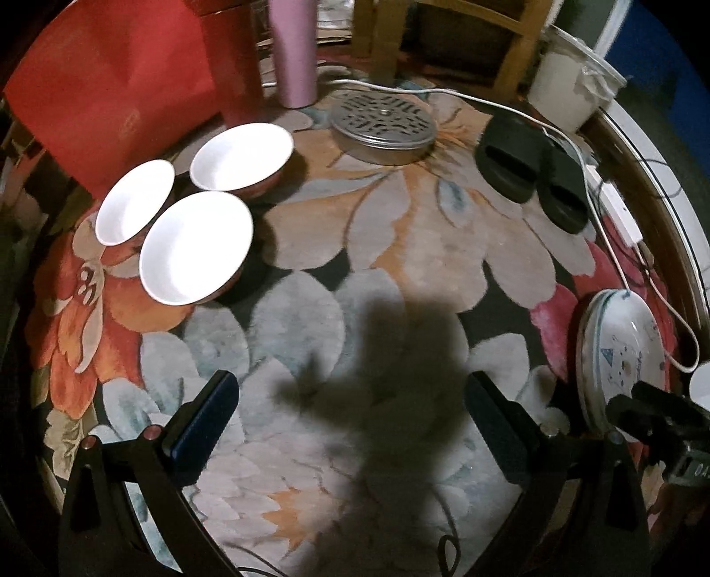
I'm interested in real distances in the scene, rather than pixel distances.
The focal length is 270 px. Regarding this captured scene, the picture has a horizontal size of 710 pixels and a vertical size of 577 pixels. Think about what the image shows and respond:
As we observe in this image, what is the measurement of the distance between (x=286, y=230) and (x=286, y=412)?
0.555ft

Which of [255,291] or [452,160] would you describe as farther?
[452,160]

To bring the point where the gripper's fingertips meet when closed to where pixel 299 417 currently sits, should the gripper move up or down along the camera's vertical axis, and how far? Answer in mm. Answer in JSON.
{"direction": "down", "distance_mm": 63}

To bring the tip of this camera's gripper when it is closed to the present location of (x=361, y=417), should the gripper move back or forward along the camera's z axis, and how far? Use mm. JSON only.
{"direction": "forward", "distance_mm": 74}

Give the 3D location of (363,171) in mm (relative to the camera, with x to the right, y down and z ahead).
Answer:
(12, -145, 295)

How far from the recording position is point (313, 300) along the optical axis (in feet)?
0.775

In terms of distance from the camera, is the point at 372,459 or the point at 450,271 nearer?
the point at 372,459

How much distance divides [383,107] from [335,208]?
172 mm

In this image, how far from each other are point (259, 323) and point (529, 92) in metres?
0.798

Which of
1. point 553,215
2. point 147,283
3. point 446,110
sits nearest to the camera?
point 147,283

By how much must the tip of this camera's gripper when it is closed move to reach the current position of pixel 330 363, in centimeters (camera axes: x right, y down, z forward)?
(-1.9, 2.0, 8.8)

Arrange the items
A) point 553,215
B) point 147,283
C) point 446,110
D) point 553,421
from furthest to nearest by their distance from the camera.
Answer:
point 446,110
point 553,215
point 553,421
point 147,283

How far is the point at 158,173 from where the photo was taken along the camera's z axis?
225 mm

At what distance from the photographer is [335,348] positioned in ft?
0.732

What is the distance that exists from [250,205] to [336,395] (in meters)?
0.210

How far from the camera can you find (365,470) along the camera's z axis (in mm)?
189

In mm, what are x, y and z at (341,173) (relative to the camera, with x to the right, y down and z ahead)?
(-13, -140, 291)

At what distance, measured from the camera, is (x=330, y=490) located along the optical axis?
7.09 inches

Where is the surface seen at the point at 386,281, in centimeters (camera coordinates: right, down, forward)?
(3.0, -1.3, 24.7)

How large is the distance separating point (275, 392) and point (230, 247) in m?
0.127

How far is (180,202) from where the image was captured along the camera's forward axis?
206 millimetres

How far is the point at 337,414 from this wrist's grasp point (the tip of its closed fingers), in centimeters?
9.6

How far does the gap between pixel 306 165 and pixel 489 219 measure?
225 mm

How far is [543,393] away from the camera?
21.7 cm

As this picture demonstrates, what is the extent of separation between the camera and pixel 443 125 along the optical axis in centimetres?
34.9

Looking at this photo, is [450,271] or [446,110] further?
[446,110]

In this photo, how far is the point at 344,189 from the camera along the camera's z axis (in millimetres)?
282
